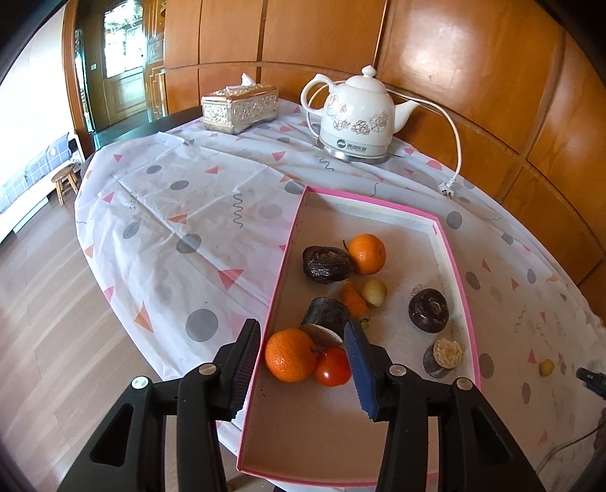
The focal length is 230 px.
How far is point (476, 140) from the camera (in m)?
0.343
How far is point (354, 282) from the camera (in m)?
0.226
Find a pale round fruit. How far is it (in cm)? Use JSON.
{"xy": [374, 292], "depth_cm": 19.7}
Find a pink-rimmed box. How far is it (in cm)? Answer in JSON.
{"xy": [450, 262], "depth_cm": 23.3}
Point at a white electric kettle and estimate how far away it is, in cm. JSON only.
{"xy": [356, 121], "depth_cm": 34.9}
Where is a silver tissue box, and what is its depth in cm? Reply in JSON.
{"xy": [239, 109], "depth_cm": 42.4}
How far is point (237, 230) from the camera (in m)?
0.262
